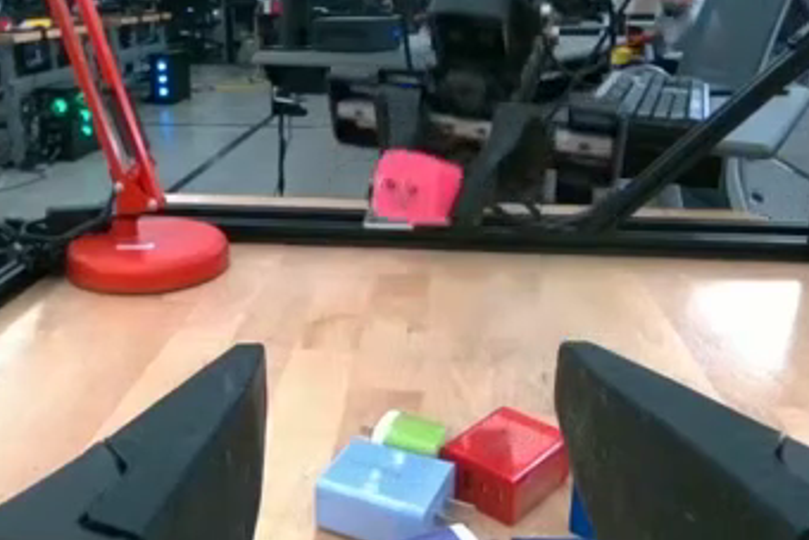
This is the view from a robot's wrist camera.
Q: Is the red block at x=508, y=453 less than 0.4 meters away from the gripper tips or not? True or false?
A: true
Q: Is the small blue rectangular block at x=386, y=486 less than 0.6 meters away from the gripper tips or not? True or false?
A: true
